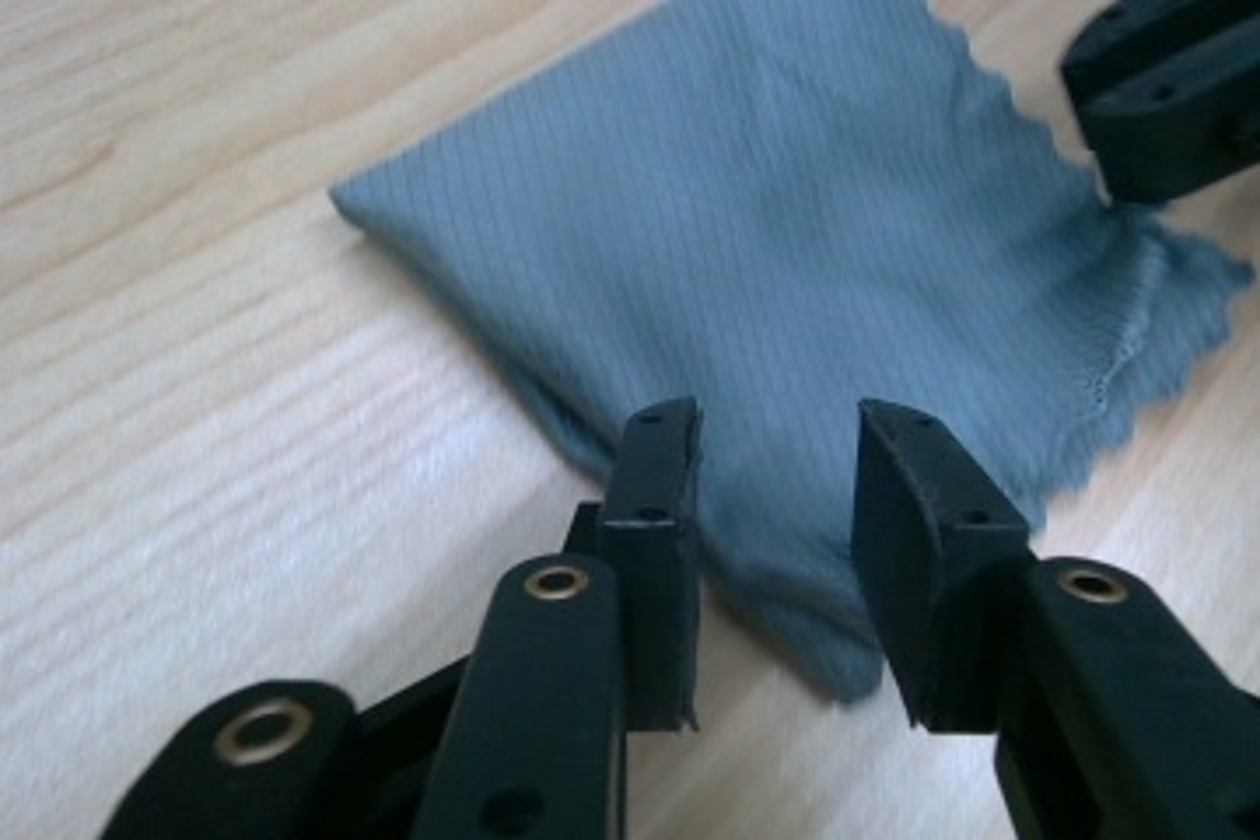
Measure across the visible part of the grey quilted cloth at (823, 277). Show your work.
True span: about 12.2 cm
Opposite edges: (597, 46), (1042, 501)
Span in the image = sqrt((1042 - 597)^2 + (501 - 46)^2) = 636 px
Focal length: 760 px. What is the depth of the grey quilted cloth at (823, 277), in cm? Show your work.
Depth = focal length * true span / span in the image = 760 * 12.2 / 636 = 14.6 cm
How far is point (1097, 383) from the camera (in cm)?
14.6
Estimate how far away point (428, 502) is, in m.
0.120
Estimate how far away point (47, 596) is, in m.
0.108
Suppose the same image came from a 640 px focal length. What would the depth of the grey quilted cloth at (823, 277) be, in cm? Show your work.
Depth = focal length * true span / span in the image = 640 * 12.2 / 636 = 12.3 cm
